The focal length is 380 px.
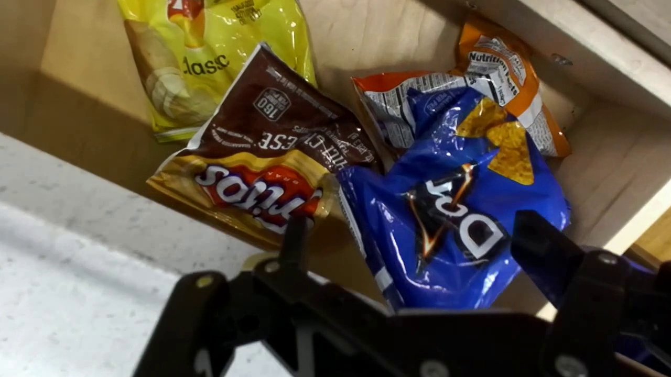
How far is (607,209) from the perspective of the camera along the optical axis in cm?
21.7

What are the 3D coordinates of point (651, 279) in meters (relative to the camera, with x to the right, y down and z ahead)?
(0.091, 0.028, 0.111)

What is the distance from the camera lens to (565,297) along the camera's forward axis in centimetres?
8.8

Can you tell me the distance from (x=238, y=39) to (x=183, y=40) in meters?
0.029

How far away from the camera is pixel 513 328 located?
8.8cm

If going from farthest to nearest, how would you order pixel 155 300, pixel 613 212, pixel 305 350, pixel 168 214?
1. pixel 613 212
2. pixel 168 214
3. pixel 155 300
4. pixel 305 350

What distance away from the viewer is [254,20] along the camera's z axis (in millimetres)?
228

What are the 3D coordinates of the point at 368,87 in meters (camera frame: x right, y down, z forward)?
(0.019, -0.061, 0.242)

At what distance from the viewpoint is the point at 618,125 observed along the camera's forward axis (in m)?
0.237

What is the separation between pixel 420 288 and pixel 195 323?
10.2 cm

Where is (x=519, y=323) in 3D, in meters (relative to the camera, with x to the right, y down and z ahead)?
(0.042, 0.033, 0.090)

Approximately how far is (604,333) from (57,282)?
0.167 metres

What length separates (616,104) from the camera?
0.789ft

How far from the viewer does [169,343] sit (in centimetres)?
8.3

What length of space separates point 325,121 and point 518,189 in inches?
4.43

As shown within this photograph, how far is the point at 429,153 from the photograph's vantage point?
0.632 ft

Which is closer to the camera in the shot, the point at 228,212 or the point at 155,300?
the point at 155,300

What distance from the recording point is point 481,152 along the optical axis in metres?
0.191

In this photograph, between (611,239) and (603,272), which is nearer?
(603,272)

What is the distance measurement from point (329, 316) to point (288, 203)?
18.4 centimetres

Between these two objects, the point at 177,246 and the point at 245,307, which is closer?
the point at 245,307

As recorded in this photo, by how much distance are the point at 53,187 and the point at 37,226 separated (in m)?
0.020

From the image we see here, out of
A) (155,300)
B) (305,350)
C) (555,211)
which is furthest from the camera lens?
(555,211)
